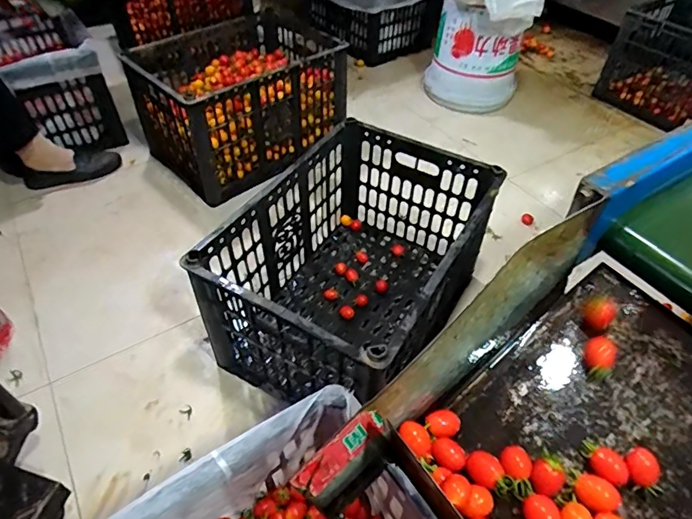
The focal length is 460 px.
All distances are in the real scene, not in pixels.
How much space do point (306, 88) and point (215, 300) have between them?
69.8 centimetres

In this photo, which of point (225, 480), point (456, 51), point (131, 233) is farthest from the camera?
point (456, 51)

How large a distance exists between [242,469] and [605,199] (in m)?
0.456

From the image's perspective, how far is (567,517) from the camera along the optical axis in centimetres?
33.9

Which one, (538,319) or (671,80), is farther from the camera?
(671,80)

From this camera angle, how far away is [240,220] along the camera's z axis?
0.759 m

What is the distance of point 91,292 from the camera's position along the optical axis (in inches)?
42.60

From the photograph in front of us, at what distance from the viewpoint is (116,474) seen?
2.459 ft

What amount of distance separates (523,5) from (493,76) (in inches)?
9.34

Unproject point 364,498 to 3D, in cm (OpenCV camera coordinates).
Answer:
(2.3, 29.7, 57.6)

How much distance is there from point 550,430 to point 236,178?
3.267 feet

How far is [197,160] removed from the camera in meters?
1.175

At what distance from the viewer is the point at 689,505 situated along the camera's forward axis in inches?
13.36

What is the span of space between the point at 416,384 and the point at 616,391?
177mm

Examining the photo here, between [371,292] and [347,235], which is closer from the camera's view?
[371,292]

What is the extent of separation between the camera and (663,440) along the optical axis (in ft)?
1.195

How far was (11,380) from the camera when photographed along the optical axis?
84.9 cm

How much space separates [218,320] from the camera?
77.2 centimetres

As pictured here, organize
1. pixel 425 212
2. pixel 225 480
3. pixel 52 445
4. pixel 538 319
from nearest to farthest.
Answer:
pixel 538 319
pixel 225 480
pixel 52 445
pixel 425 212

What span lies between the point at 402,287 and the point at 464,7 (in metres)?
0.844

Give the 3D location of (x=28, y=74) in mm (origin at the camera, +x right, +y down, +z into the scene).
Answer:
(-744, -434, 1084)

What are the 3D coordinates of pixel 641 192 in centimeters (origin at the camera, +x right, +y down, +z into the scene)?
(26.4, -6.0, 41.4)

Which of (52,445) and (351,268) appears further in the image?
(351,268)
